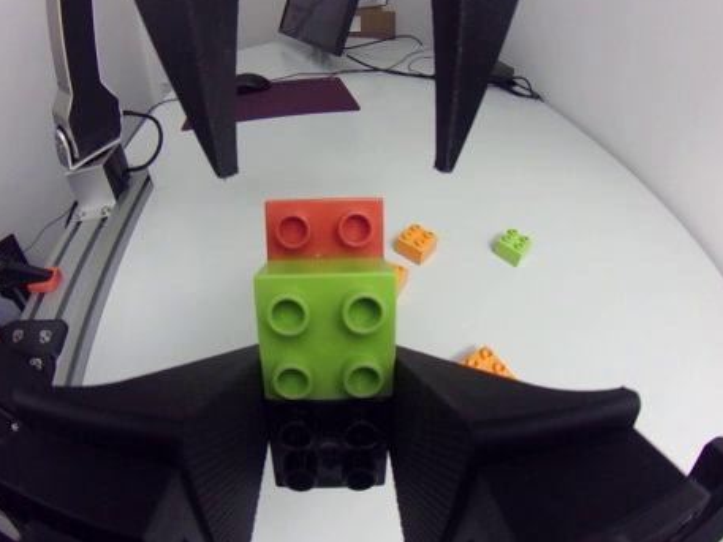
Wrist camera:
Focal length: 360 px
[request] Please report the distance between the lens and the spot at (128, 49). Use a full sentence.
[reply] The camera depth at the spot at (128, 49) is 1695 mm.
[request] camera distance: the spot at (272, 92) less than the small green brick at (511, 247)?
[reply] nope
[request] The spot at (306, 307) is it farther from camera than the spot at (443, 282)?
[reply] nope
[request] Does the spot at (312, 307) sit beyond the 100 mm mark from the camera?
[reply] nope
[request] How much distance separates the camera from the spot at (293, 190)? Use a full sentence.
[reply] Seen from the camera, the spot at (293, 190) lies at a depth of 445 mm.
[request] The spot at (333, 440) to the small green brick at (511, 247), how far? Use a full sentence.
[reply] Taking depth into account, the spot at (333, 440) and the small green brick at (511, 247) are 323 mm apart.
